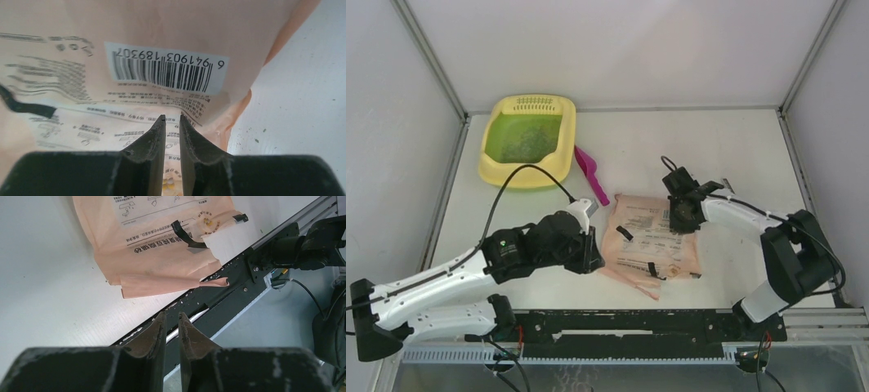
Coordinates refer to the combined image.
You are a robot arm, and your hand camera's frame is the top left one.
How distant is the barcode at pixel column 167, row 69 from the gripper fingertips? Roughly 0.052 metres
